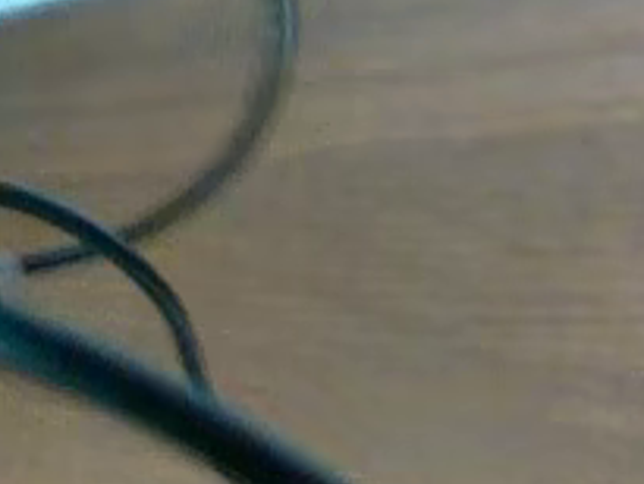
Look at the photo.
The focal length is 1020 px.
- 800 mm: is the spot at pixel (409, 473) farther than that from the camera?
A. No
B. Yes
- A.
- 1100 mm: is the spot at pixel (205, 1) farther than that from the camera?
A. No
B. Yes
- A.
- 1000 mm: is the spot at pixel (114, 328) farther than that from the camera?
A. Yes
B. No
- B.
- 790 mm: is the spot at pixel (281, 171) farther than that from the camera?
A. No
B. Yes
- A.
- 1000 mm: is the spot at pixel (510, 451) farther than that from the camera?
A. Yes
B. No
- B.
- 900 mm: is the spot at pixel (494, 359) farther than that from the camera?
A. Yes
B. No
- B.
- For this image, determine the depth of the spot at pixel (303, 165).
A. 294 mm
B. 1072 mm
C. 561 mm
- C.
